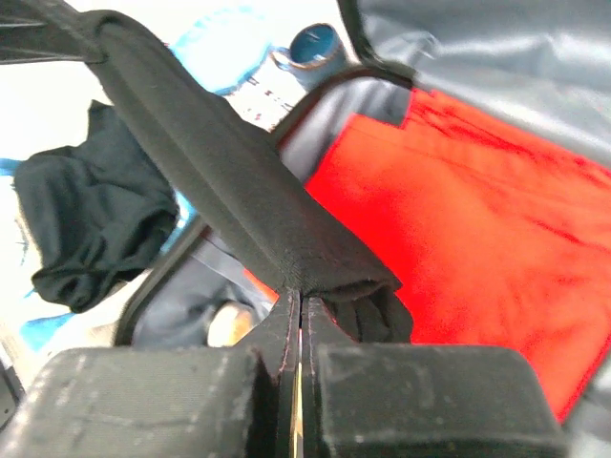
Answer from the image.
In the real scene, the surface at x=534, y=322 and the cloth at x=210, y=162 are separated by 10.4 in, point to point.
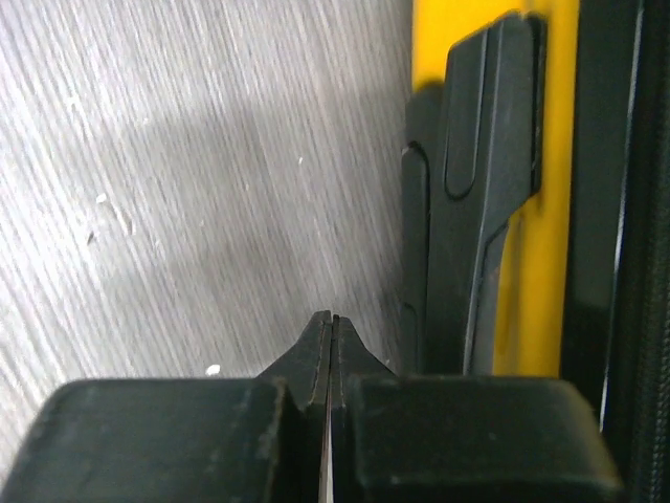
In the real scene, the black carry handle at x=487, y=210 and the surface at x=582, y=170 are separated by 0.8 in, point to point.
